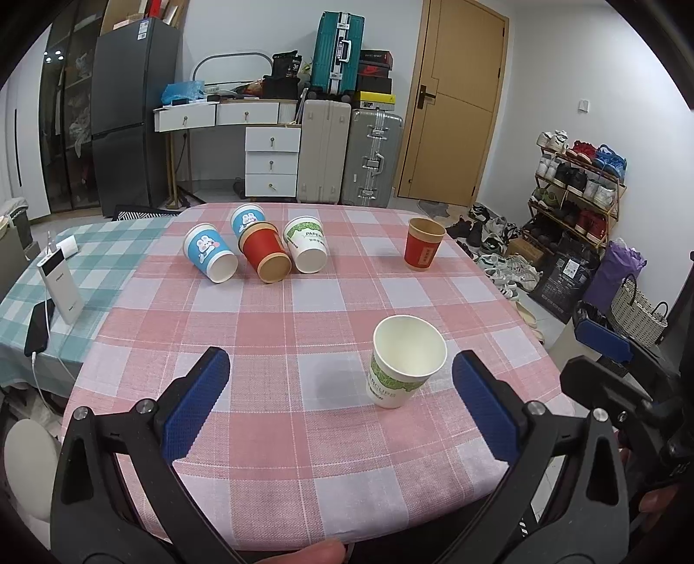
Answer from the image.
> Would you say point (294, 186) lies more than 0.8 meters from where the camera is? Answer yes or no.
Yes
> I wonder if point (430, 337) is further away from the camera than point (460, 82). Answer yes or no.
No
> How far are point (509, 184) and point (294, 186) from each other in metres? No need to be exact.
That's roughly 2.1 meters.
